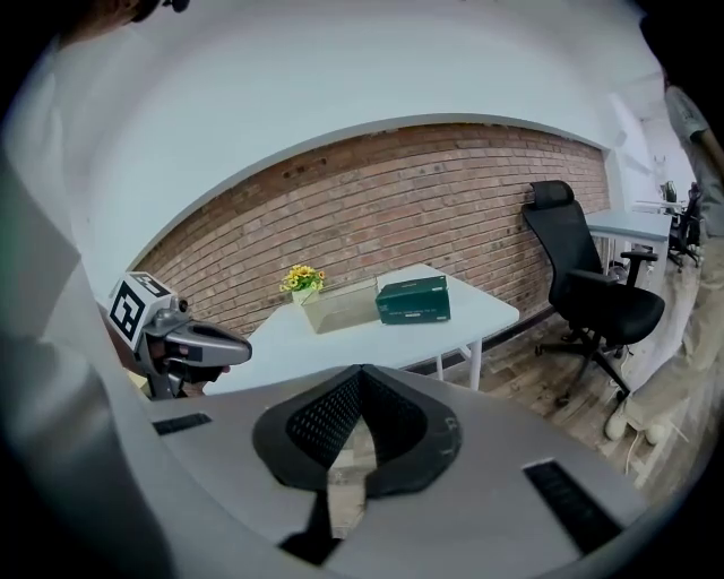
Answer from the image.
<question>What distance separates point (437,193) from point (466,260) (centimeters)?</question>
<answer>Just about 39.0 cm.</answer>
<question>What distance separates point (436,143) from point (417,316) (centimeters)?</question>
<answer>Just about 89.7 cm.</answer>
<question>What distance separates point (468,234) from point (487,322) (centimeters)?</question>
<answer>Just about 70.8 cm.</answer>
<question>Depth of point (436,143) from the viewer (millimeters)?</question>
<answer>The camera is 684 mm from point (436,143).</answer>
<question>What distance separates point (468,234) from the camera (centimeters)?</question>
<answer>It's about 81.7 cm away.</answer>
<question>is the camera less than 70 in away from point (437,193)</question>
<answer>Yes</answer>
